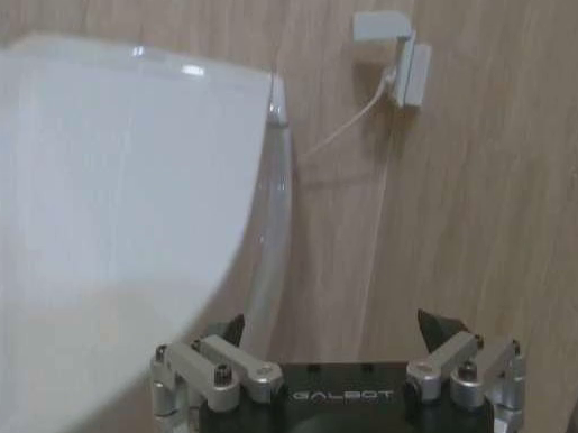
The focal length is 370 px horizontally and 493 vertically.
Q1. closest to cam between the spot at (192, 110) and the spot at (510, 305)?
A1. the spot at (510, 305)

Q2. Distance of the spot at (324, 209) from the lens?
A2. 35 inches

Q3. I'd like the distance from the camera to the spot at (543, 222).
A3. 15 inches

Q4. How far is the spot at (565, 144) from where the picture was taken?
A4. 14 inches

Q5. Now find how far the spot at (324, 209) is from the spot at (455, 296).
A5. 16 inches

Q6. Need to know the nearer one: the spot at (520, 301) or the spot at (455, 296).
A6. the spot at (520, 301)

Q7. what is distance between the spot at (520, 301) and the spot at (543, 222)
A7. 3 inches

